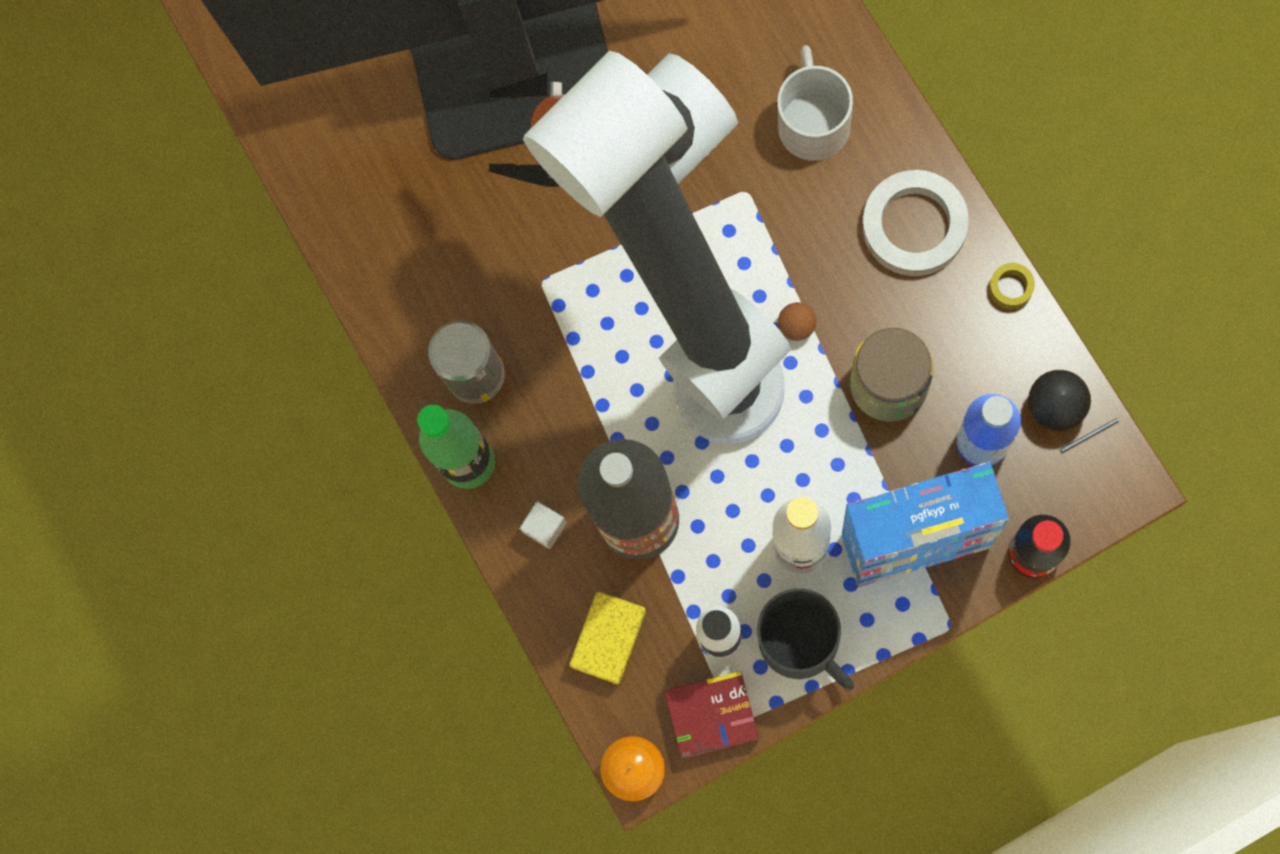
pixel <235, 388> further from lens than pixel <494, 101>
yes
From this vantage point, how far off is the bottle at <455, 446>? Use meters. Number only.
2.10
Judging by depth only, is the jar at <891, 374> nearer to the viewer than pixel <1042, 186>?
yes
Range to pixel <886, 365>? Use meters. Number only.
2.16
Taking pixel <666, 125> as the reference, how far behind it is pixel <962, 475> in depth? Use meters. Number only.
0.36
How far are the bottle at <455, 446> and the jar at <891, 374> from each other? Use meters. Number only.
0.46
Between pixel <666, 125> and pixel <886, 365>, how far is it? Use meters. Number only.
0.57
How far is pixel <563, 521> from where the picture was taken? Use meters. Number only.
2.22
